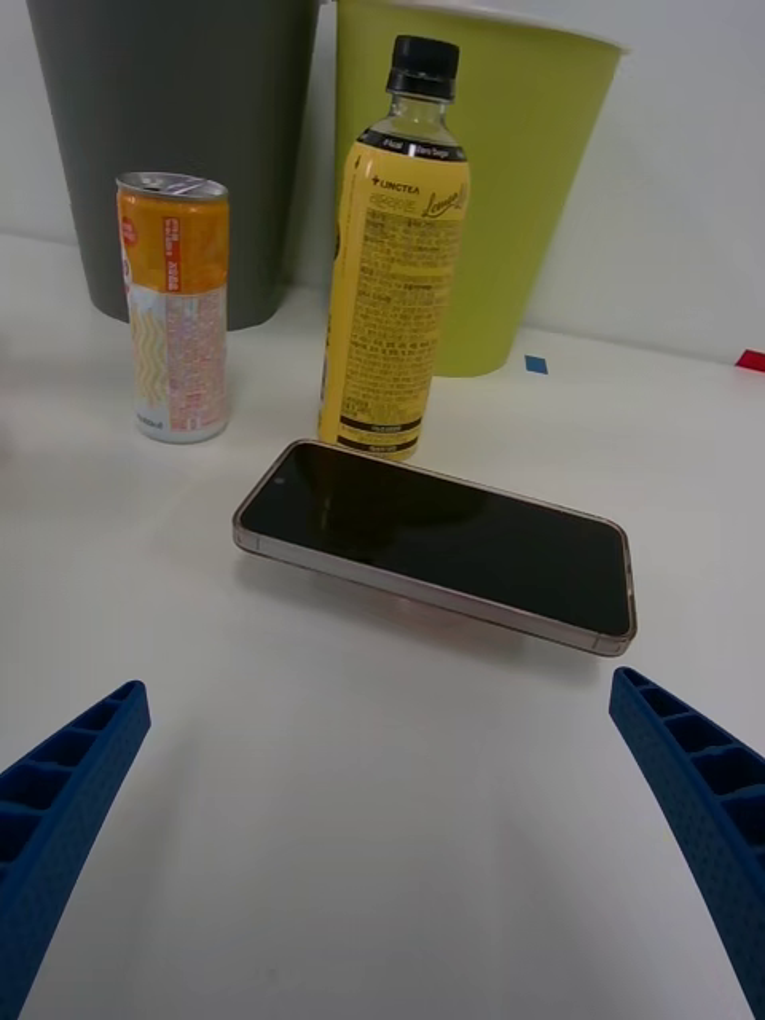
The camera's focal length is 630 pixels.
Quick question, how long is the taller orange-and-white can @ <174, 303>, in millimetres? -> My estimate is 139 mm.
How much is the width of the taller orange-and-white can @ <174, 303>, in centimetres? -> 5.0 cm wide.
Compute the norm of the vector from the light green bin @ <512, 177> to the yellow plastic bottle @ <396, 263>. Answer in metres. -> Estimated: 0.175 m.
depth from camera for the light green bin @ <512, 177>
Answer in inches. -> About 16.4 in.
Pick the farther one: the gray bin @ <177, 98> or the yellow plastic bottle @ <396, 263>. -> The more distant is the gray bin.
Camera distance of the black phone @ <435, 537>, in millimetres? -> The camera is 261 mm from the black phone @ <435, 537>.
